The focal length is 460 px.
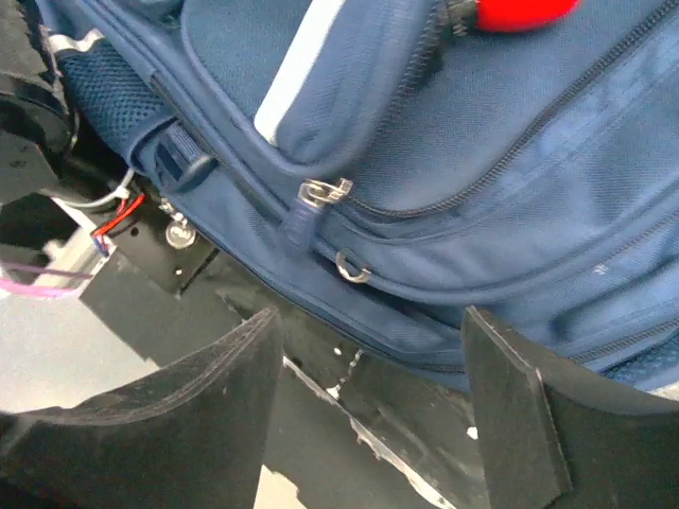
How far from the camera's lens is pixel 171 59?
0.667 ft

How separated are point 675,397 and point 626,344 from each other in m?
0.111

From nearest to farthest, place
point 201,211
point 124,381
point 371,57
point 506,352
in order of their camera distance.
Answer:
point 506,352, point 371,57, point 201,211, point 124,381

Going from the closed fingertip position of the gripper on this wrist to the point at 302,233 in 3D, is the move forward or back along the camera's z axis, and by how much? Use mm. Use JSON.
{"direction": "forward", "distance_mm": 29}

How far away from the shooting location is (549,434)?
7.3cm

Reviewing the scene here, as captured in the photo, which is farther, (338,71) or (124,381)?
(124,381)

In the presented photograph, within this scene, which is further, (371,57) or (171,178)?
(171,178)

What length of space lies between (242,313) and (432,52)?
18.8 cm

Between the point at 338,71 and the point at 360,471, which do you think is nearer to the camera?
the point at 338,71

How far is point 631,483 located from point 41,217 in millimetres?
366

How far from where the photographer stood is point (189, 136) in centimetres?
23.2

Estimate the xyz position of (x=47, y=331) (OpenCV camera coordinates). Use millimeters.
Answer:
(-191, 51, 317)

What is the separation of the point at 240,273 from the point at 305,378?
7.6cm

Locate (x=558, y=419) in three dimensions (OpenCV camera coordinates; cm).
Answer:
(3.4, 2.6, 6.9)

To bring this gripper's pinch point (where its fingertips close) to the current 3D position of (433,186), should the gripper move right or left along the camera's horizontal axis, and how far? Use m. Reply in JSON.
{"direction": "right", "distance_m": 0.029}

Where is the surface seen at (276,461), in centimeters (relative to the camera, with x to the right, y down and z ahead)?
(-3.6, 12.1, 27.0)

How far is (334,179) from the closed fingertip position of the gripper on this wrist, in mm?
48

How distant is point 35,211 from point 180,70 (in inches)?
7.62

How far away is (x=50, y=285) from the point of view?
0.320 meters

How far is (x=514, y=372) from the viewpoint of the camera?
91 millimetres

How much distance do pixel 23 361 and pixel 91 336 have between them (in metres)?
0.051

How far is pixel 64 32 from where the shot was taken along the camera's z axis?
23.4cm

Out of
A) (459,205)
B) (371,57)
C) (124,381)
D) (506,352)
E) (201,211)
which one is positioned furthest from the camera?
(124,381)

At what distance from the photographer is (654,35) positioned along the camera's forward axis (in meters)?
0.140

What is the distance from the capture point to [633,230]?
0.147m

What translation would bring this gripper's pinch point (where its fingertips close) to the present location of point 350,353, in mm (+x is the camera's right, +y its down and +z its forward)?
(2, 39, 122)

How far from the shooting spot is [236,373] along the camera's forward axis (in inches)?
3.97
